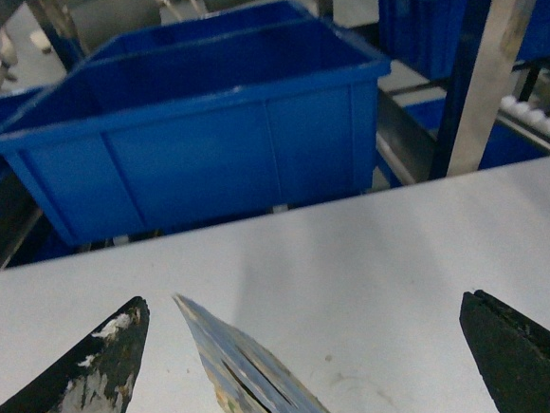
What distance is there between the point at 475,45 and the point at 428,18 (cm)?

Approximately 49.6 centimeters.

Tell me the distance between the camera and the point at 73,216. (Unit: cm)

Approximately 49.4 centimeters.

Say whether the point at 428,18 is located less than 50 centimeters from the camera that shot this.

No.

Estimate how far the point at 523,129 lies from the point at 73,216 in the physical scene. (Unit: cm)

Approximately 69.9 centimeters.

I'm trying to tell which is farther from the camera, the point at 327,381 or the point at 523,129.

The point at 523,129.

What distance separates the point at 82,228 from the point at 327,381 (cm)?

Approximately 37.8 centimeters.

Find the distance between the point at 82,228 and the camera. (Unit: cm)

Approximately 50.6 centimeters.

